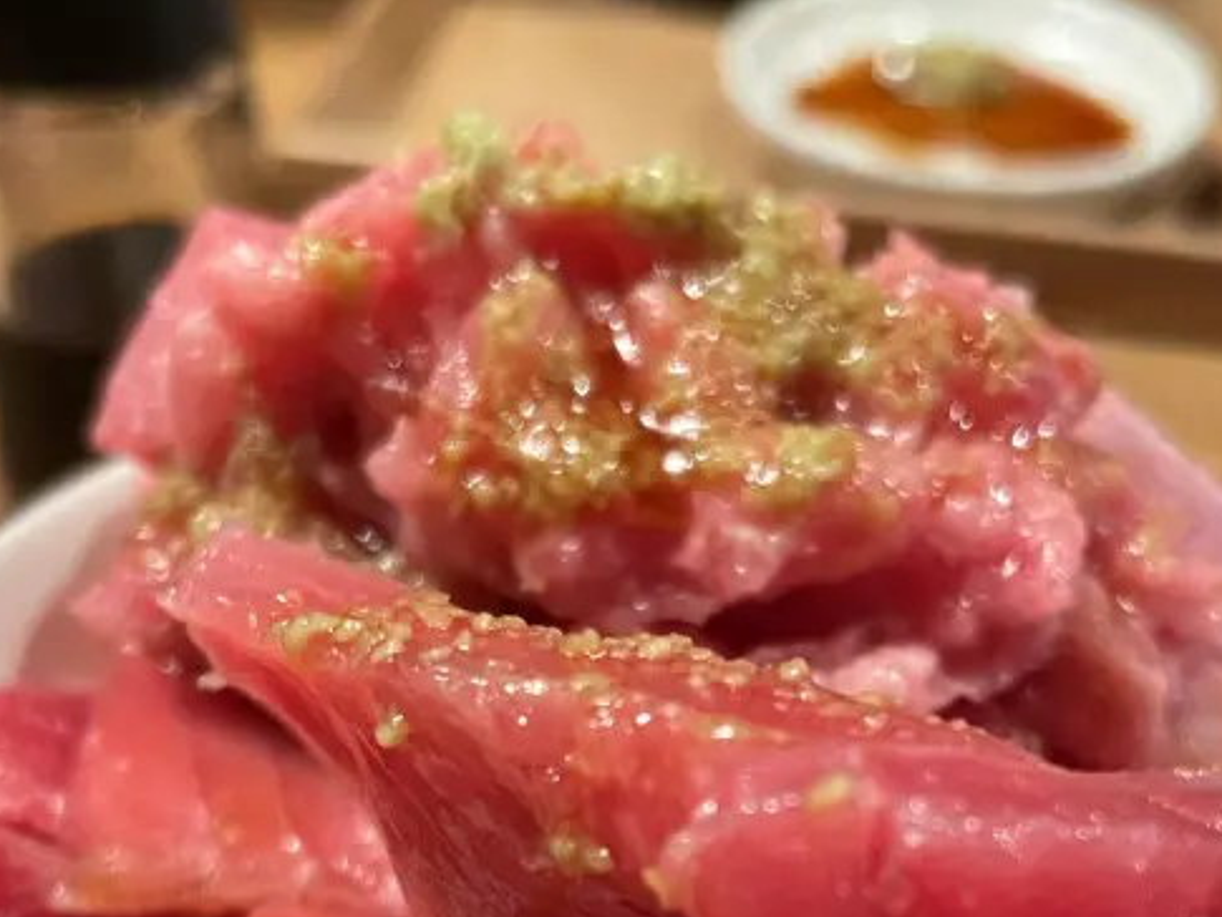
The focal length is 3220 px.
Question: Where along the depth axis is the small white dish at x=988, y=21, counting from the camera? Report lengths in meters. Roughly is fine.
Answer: The camera is 0.60 meters from the small white dish at x=988, y=21.

